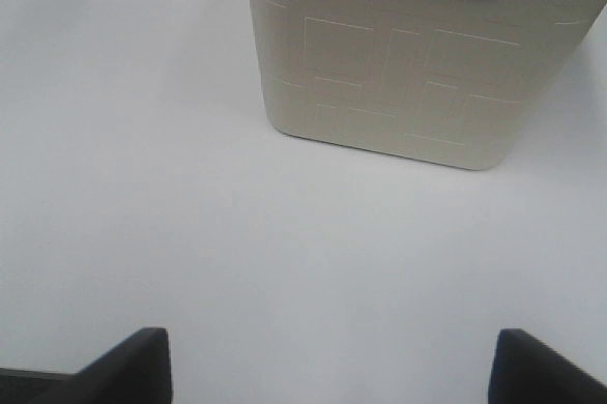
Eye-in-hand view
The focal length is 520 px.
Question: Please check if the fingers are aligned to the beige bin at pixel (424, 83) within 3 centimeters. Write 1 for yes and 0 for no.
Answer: 0

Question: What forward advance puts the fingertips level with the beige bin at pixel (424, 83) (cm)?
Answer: 22.3 centimeters.

